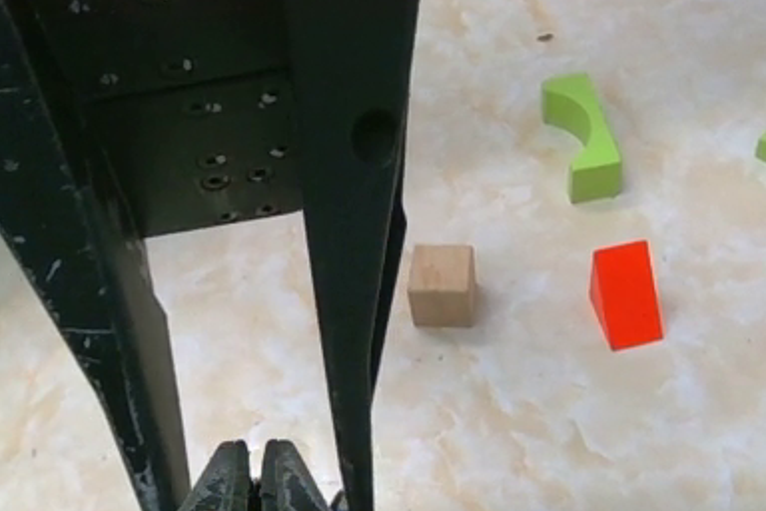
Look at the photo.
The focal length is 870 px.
If the items were listed from top to bottom as they appear in the image, would the red block @ (623, 296) come before the curved green block @ (579, 134)? Answer: no
Excluding the object nearer the left edge of the view, which one remains, the curved green block @ (579, 134) or the wooden cube @ (445, 282)? Answer: the curved green block
Suppose the picture is reflected across a vertical line. Would the wooden cube @ (445, 282) then sit to the left or right of the red block @ (623, 296)? Answer: right
